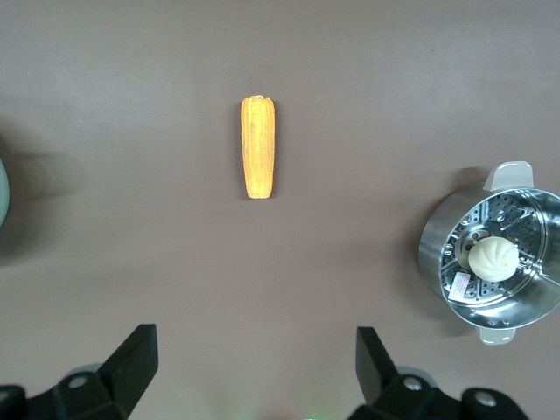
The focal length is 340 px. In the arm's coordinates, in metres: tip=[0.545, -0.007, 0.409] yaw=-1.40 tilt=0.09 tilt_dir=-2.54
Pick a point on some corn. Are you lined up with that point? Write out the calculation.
Corn: pixel (257, 108)
Going straight down, the gripper lands at: (264, 199)
Offset right in the picture: about -0.006 m
Offset up in the picture: about 0.142 m
Picture right, in the arm's axes = (cos(yaw), sin(yaw)) = (cos(-1.40), sin(-1.40)) = (0.170, -0.985)
Picture up, in the arm's axes = (-sin(yaw), cos(yaw)) = (0.985, 0.170)
Move = offset right * picture right + offset up * picture up = -0.006 * (0.170, -0.985) + 0.142 * (0.985, 0.170) = (0.139, 0.030) m
New position = tip + move = (0.545, -0.007) + (0.139, 0.030) = (0.684, 0.023) m
Length of the move = sqrt(0.139^2 + 0.030^2) = 0.142 m
Lined up (within 0.02 m)? 0.142 >= 0.02, so no
